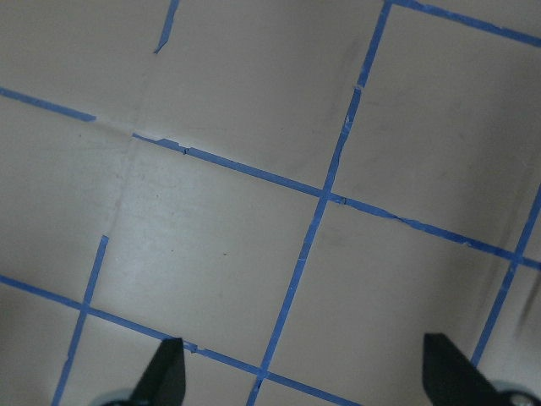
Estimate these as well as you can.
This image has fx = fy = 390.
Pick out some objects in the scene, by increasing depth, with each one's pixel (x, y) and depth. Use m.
1. blue tape: [167, 26], 0.474 m
2. blue tape: [40, 103], 0.495 m
3. blue tape: [275, 378], 0.499 m
4. blue tape: [130, 325], 0.509 m
5. blue tape: [46, 294], 0.515 m

